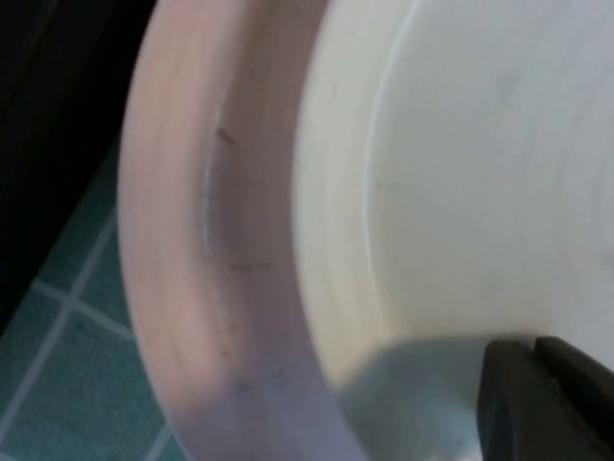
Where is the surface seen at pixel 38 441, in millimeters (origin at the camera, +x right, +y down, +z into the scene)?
(-73, 55, 159)

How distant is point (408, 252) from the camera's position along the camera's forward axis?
12.3 cm

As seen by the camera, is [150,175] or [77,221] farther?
[77,221]

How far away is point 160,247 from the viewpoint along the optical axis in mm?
120

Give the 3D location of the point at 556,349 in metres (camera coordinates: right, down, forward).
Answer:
(0.046, 0.021, 0.109)

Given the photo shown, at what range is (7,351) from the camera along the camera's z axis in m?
0.158

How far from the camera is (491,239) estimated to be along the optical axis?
0.398ft

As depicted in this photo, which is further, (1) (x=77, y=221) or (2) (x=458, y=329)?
(1) (x=77, y=221)

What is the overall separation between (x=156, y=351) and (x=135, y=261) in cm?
1.9

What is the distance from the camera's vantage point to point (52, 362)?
0.158 metres

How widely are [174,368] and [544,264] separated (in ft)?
0.259

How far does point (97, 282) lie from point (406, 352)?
8.5 cm

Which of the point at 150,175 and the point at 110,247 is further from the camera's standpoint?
the point at 110,247

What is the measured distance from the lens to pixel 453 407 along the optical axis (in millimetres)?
119

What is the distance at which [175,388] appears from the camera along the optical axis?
119mm

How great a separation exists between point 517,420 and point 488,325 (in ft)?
0.121

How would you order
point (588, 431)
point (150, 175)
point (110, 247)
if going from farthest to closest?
1. point (110, 247)
2. point (150, 175)
3. point (588, 431)

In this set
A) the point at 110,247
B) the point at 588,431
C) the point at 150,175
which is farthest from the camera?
the point at 110,247

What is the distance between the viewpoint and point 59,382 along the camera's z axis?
15.8 cm

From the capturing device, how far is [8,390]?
0.158 metres

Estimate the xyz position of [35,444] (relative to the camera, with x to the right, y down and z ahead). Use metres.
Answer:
(-0.074, 0.056, 0.159)

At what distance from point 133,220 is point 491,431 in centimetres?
7.9

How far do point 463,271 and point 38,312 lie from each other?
4.38 inches
